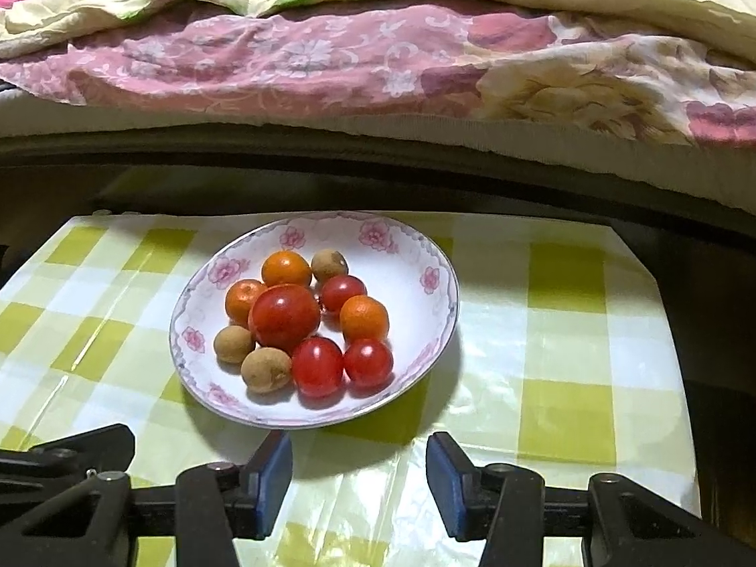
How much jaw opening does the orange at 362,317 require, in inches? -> approx. 1.1 in
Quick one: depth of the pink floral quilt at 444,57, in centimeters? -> approx. 28.5 cm
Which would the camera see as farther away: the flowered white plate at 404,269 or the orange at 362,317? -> the flowered white plate
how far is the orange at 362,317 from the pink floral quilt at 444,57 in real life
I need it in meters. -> approx. 0.177 m
